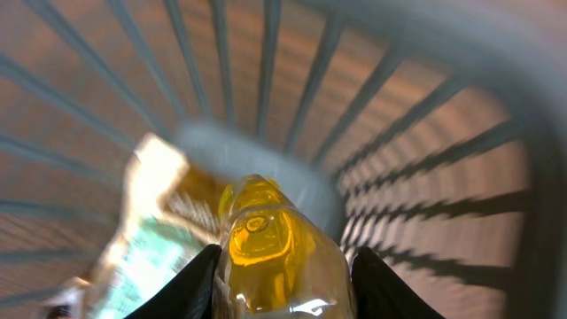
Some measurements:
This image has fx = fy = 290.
**Along the viewing direction, how far away is point (493, 245)? Roughly is fine.**
139 mm

**What's the z-distance of point (42, 103) from the camera? Roughly is fine.**
169 mm

**If I'm looking through this camera, how far away is point (343, 233)? Roughly is fine.**
329 mm

**How far is it from point (343, 233) over to point (42, 103)? Roughly is fine.**
289 mm

**Which lies at a shorter distance from the camera: point (75, 32) or point (61, 144)?**
point (75, 32)

**If you stretched a string from point (324, 97) straight to point (61, 144), how long would it be? Roughly is fine.**
185 mm

**What's the z-distance of point (324, 97) from the camera? Roughly is fine.**
209 mm

